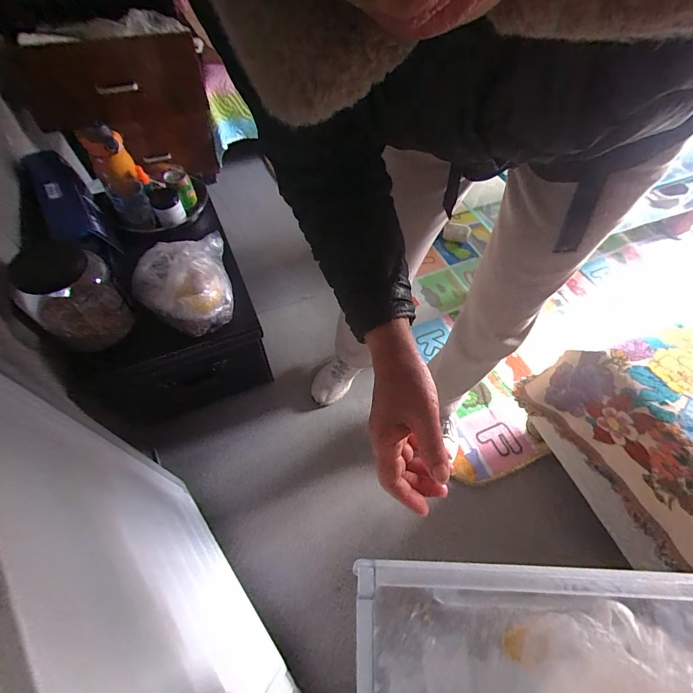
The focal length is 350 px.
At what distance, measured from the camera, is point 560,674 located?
0.32 meters

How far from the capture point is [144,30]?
2.948 feet

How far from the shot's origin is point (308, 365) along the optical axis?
42.98 inches

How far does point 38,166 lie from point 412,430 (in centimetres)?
102.1

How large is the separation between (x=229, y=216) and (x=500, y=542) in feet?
4.35

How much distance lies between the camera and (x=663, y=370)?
66.6 cm

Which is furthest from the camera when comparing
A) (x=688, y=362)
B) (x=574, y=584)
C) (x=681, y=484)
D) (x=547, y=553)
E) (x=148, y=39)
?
(x=148, y=39)

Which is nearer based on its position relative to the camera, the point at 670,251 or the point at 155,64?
the point at 155,64

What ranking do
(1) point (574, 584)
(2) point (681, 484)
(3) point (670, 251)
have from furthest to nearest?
(3) point (670, 251) > (2) point (681, 484) > (1) point (574, 584)

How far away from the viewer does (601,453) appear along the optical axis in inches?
28.51

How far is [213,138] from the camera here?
4.273ft

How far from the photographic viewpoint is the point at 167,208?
90.7 cm

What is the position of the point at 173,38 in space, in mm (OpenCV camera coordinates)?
(-479, -854, 979)

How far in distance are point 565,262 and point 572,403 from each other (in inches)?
14.53

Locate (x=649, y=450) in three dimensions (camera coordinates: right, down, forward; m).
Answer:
(0.547, 0.189, 0.638)

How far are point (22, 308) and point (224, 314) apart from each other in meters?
0.34

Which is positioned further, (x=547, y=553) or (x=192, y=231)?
(x=192, y=231)

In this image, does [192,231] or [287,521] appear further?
[192,231]

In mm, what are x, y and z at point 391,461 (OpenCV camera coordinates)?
(41, 104, 317)

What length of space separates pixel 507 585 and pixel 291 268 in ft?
4.25

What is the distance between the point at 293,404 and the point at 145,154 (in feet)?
3.10

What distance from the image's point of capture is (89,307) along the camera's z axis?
0.68 metres

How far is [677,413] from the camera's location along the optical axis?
2.038 ft
